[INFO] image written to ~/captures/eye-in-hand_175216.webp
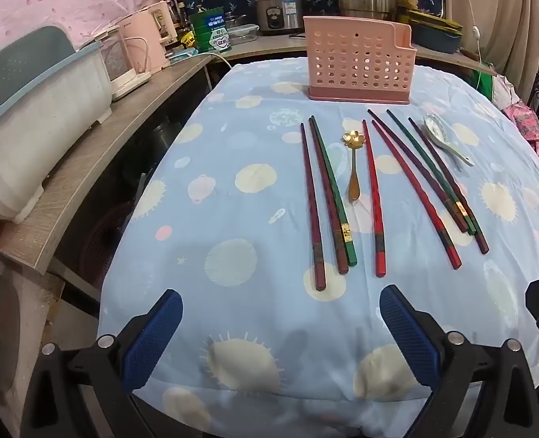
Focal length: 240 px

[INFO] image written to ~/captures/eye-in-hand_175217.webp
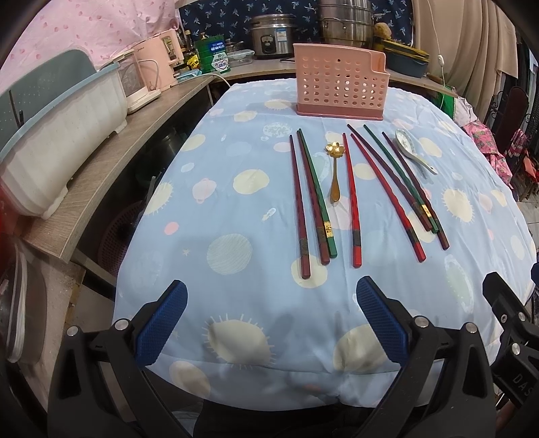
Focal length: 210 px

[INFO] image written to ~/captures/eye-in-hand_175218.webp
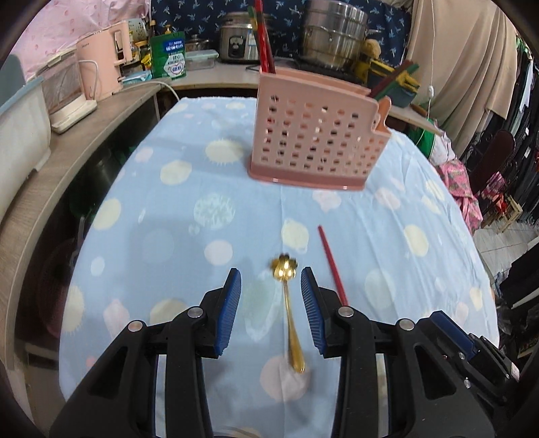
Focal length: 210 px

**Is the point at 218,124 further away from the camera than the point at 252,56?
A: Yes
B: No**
B: No

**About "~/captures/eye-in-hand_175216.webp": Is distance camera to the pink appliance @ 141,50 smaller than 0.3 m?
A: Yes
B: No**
B: No

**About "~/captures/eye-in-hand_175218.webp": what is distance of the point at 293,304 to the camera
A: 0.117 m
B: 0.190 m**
B: 0.190 m

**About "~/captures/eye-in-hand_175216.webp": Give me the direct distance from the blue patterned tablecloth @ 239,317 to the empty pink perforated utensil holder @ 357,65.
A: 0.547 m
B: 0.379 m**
B: 0.379 m

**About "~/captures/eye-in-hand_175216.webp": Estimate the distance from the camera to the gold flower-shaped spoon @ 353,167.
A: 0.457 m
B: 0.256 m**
B: 0.256 m

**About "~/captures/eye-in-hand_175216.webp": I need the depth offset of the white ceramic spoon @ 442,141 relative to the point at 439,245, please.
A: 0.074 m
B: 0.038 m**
A: 0.074 m

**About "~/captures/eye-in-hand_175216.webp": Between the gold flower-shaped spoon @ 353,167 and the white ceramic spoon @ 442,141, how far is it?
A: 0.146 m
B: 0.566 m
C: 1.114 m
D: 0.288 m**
A: 0.146 m

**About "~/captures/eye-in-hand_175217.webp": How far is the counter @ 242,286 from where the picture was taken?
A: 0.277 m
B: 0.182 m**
B: 0.182 m

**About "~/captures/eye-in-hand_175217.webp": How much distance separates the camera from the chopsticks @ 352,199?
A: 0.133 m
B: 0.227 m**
B: 0.227 m

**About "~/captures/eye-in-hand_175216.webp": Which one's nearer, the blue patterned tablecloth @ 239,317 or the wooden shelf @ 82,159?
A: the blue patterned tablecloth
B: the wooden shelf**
A: the blue patterned tablecloth

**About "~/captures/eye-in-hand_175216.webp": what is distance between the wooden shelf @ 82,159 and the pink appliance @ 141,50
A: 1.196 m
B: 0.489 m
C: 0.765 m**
B: 0.489 m

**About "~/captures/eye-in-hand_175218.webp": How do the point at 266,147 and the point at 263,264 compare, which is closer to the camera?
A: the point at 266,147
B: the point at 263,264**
B: the point at 263,264

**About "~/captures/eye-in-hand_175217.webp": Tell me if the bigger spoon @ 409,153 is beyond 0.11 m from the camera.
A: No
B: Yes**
B: Yes

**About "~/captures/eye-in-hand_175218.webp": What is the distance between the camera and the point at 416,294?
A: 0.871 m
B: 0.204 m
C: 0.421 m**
B: 0.204 m

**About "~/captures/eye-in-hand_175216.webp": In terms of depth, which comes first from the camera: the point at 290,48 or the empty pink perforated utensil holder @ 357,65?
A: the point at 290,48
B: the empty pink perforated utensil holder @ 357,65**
B: the empty pink perforated utensil holder @ 357,65

